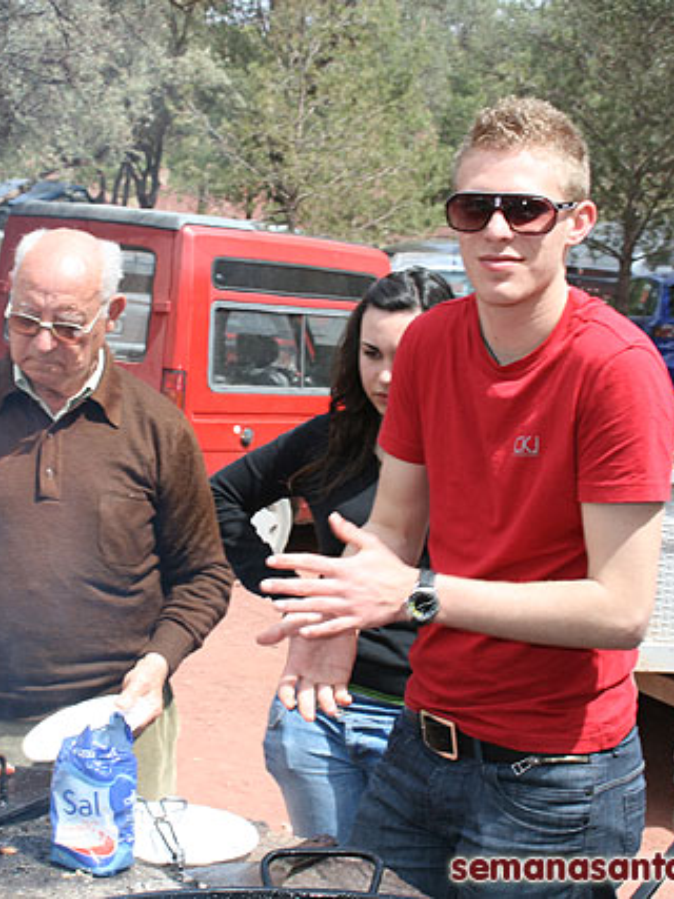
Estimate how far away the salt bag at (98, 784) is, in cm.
209.4
